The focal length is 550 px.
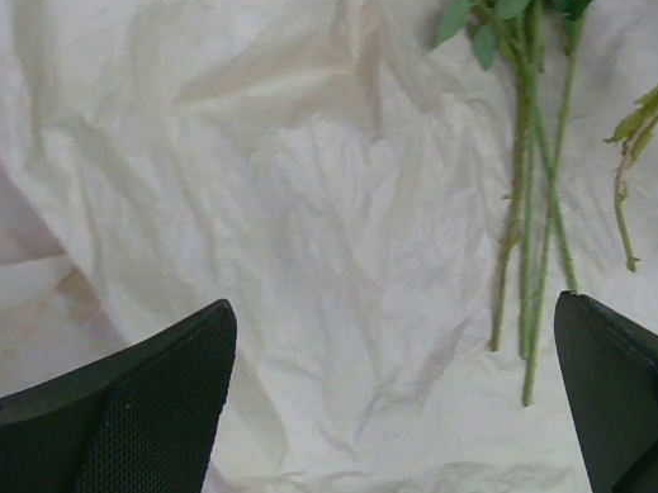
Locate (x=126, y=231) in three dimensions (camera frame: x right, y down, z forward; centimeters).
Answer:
(-9.9, -0.8, 28.5)

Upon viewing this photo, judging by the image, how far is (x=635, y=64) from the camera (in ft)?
1.369

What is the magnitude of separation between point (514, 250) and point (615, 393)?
0.283m

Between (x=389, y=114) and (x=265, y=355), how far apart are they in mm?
165

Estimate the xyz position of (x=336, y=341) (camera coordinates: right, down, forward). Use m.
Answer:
(0.006, 0.058, 0.335)

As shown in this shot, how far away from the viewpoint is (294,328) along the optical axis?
32.7cm

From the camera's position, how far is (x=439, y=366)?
35.3 cm

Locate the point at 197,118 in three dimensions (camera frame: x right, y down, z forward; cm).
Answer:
(-7.1, -7.0, 31.2)

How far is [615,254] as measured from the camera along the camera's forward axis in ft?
1.287

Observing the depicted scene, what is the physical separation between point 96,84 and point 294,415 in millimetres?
203

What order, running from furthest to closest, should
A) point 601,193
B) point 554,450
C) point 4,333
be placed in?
point 601,193, point 554,450, point 4,333

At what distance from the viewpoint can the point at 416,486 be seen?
0.338 metres

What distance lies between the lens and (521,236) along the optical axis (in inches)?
14.82

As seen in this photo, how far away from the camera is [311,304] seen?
1.086 feet

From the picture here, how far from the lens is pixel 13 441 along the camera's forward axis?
6.9cm

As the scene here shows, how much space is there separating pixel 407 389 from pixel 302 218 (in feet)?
0.416

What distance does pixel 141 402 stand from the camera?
0.098m

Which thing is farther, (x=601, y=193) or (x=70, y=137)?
(x=601, y=193)

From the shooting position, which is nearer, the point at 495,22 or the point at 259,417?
the point at 259,417

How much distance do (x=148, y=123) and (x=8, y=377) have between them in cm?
15.1

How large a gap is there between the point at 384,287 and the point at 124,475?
0.870ft

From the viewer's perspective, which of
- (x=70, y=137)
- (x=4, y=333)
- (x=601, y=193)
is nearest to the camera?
(x=70, y=137)

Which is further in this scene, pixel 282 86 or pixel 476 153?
pixel 476 153
